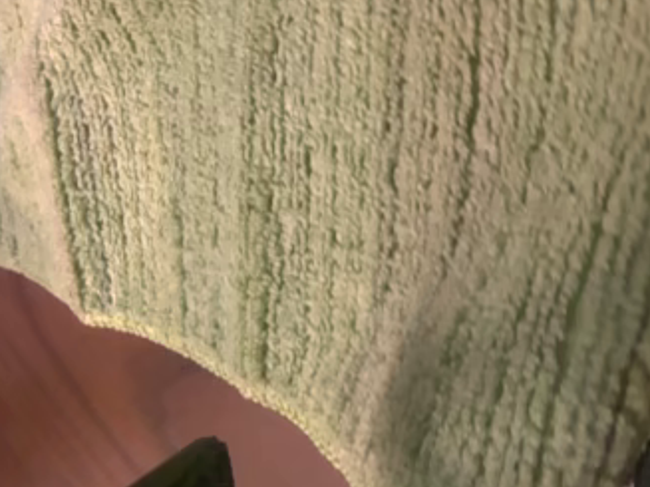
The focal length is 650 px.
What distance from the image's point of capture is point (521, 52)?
0.301 feet

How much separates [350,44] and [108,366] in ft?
0.469

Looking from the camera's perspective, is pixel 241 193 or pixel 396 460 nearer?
pixel 396 460

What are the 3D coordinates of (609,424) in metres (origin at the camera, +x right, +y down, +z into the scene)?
(0.041, 0.026, 0.087)

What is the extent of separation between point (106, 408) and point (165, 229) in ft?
0.272

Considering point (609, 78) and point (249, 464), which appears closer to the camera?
point (609, 78)

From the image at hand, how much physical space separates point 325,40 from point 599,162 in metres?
0.057

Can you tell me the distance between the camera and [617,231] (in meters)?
0.083

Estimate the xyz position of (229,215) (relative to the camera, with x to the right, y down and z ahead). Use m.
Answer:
(-0.020, -0.006, 0.146)

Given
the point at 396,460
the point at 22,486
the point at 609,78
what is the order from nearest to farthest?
the point at 609,78 → the point at 396,460 → the point at 22,486

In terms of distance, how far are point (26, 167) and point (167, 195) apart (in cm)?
7.6

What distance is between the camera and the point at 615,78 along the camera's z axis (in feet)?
0.269

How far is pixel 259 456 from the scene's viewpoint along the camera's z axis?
0.533ft

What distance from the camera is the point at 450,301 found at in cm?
10.5

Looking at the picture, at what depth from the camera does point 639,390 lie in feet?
0.277

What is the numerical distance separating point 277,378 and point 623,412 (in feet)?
0.251

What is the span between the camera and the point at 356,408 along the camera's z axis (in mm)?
124

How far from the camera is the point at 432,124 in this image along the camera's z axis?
103 mm

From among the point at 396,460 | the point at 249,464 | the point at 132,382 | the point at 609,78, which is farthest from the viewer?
the point at 132,382

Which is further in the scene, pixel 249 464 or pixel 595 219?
pixel 249 464

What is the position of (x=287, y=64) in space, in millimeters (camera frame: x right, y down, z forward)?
(-7, -34, 127)

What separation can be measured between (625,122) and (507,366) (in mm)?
41

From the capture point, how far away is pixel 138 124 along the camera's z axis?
172 millimetres
